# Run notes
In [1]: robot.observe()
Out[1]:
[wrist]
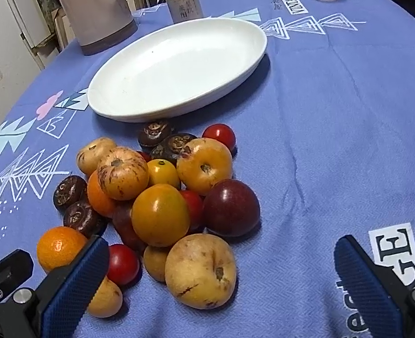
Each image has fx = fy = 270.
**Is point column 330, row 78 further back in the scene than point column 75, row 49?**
Nope

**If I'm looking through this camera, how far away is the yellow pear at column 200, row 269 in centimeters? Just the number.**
14.4

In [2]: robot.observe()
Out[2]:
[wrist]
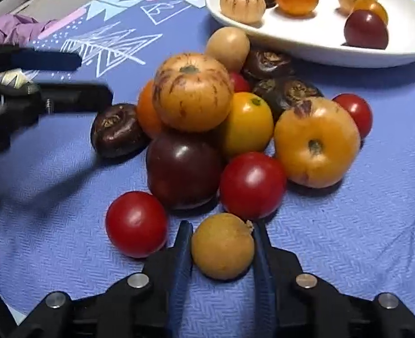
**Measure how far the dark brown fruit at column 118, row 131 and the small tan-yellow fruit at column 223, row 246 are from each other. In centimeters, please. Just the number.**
10.1

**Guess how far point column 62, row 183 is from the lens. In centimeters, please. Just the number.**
16.7

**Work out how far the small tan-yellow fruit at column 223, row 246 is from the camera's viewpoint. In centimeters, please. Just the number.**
10.6

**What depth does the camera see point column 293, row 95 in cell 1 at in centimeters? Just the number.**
28.2

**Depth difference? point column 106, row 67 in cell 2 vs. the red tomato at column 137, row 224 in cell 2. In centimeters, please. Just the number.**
13.5

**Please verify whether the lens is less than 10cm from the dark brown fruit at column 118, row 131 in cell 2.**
Nope

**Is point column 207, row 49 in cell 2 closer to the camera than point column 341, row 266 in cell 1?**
Nope

